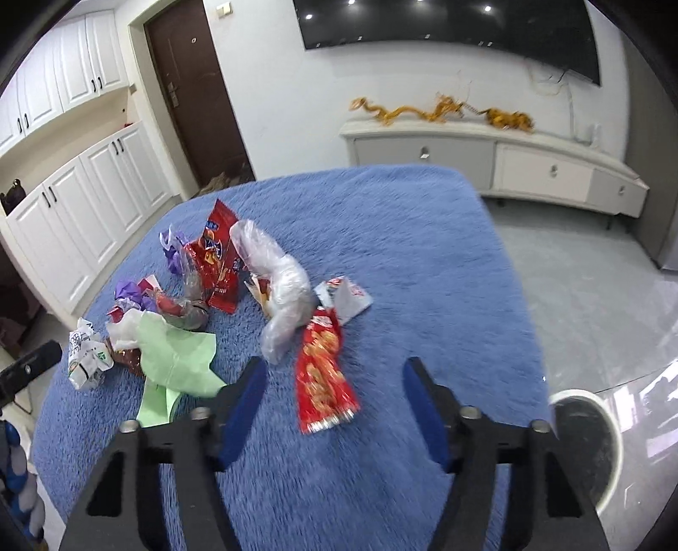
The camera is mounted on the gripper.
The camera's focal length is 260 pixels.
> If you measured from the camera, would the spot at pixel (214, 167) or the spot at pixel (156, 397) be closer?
the spot at pixel (156, 397)
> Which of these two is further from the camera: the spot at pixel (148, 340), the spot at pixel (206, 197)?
the spot at pixel (206, 197)
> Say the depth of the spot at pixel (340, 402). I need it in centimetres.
about 13.3 centimeters
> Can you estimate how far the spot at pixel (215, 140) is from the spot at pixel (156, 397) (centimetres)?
about 230.4 centimeters
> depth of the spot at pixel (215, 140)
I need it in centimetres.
about 175.8 centimeters
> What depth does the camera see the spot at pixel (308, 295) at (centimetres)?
about 18.1 centimeters
